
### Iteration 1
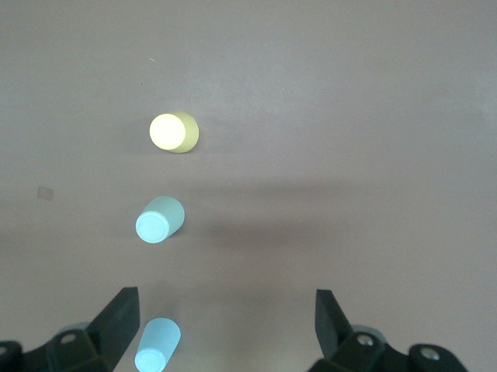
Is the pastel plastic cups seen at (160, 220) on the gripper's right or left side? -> Left.

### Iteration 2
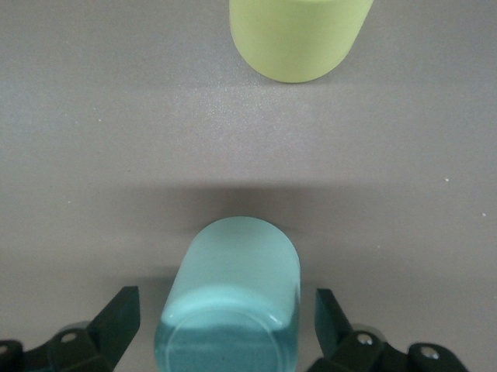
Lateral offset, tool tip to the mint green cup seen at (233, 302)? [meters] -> Right 0.004 m.
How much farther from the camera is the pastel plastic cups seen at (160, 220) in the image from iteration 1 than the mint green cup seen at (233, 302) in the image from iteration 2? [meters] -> 0.384 m.
